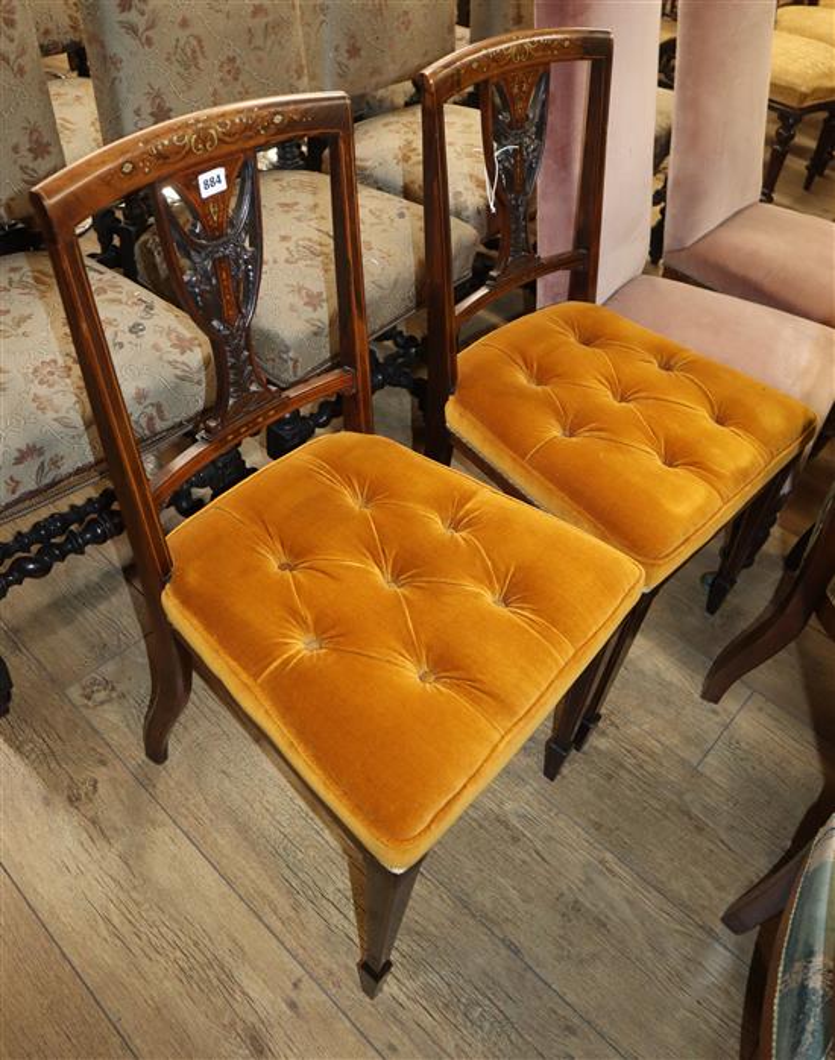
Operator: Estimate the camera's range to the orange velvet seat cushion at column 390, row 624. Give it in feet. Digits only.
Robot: 4.1
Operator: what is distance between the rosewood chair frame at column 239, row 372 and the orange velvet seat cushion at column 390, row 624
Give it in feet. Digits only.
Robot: 1.1
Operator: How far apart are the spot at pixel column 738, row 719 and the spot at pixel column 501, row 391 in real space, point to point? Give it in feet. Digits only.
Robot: 1.9
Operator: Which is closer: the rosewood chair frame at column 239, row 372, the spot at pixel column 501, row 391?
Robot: rosewood chair frame at column 239, row 372
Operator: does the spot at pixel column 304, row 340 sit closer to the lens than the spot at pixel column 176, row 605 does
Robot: no
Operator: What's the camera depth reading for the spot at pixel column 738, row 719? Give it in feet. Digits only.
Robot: 5.5
